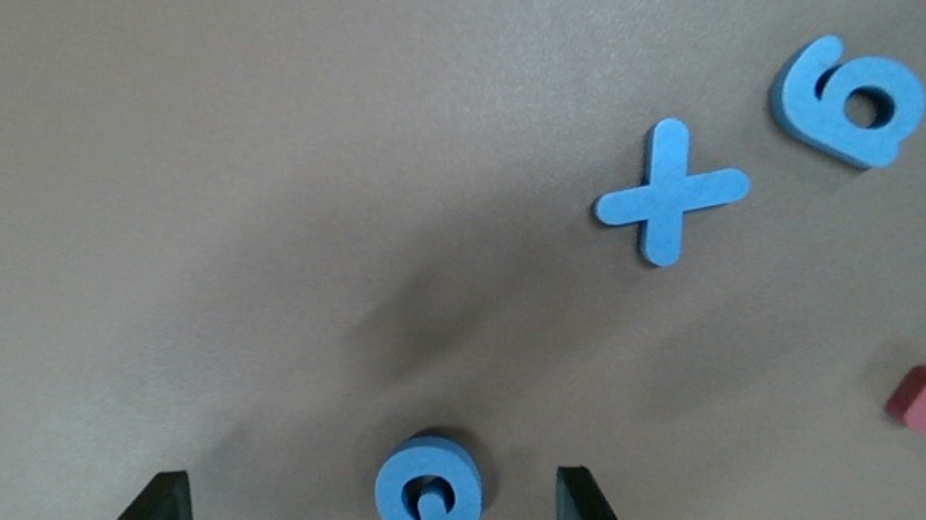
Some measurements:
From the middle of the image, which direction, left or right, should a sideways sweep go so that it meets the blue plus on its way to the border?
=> right
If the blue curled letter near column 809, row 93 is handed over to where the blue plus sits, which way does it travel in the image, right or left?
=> left
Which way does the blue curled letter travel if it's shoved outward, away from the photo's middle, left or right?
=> right
